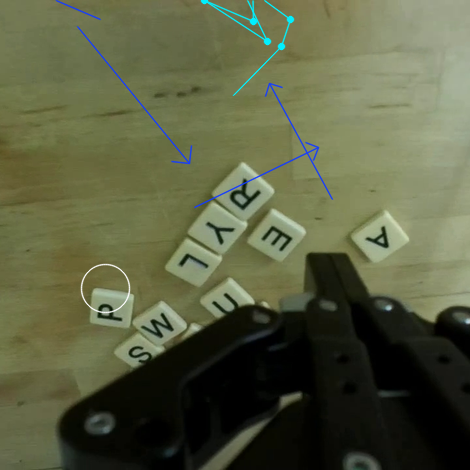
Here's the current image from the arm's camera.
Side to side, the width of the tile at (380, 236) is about 2.0 cm.
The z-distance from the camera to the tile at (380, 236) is 20.8 cm.
